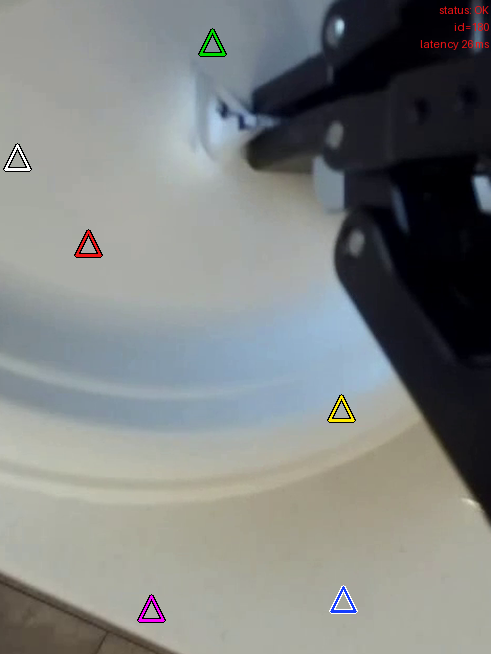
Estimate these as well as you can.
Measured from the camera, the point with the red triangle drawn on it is 6.0 inches away.
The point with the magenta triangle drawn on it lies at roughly 6.3 inches from the camera.
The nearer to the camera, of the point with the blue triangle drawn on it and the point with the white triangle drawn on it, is the point with the white triangle drawn on it.
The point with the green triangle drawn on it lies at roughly 6.4 inches from the camera.
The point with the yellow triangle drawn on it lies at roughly 6.6 inches from the camera.
